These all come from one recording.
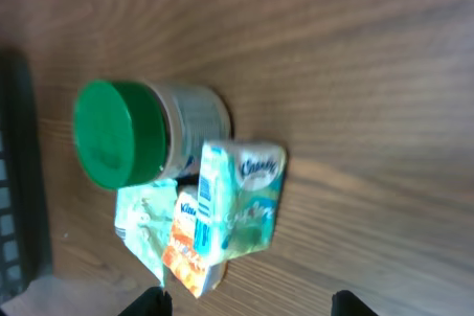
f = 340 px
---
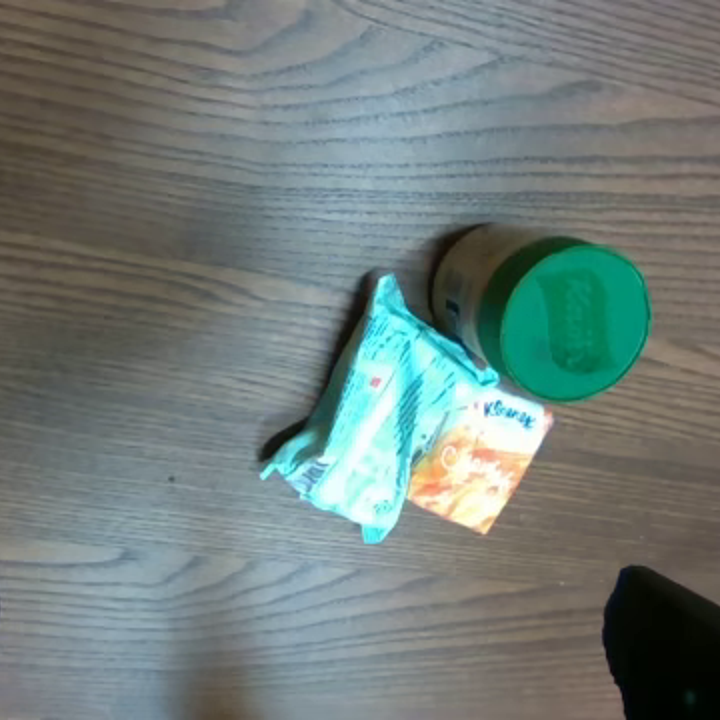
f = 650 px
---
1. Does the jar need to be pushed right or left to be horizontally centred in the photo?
left
